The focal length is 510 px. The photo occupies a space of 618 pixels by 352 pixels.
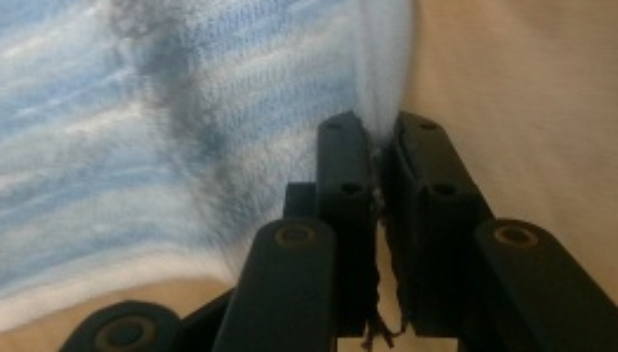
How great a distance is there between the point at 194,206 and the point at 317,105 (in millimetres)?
30

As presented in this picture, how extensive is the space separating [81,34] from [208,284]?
0.186 feet

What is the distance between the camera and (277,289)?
64 millimetres

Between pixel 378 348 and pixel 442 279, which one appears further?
pixel 378 348

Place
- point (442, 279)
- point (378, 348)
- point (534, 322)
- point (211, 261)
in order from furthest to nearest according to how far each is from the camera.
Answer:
point (378, 348), point (211, 261), point (442, 279), point (534, 322)

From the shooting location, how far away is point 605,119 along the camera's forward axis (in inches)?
4.40

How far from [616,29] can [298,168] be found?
7.4 cm

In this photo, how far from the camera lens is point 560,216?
12.0 cm

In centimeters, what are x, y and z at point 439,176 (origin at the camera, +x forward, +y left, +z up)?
(7.8, -2.0, 0.0)

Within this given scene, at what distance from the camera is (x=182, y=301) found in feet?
0.341

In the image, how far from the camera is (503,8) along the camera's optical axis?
0.103 m

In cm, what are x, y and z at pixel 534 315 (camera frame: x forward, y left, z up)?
(5.8, -2.5, -1.5)

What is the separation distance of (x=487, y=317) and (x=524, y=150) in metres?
0.055

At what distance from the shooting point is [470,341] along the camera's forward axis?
0.251 feet

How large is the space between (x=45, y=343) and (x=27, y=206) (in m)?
0.035

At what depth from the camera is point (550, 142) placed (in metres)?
0.113

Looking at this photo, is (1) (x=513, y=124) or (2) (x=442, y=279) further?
(1) (x=513, y=124)

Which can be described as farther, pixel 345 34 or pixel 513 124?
pixel 513 124

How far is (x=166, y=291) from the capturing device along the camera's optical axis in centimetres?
10.7

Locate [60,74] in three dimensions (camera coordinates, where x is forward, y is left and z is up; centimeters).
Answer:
(10.6, 5.2, 2.1)

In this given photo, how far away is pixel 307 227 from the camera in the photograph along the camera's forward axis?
0.075 metres

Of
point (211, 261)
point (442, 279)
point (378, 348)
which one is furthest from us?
point (378, 348)

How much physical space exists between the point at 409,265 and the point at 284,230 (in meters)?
0.021
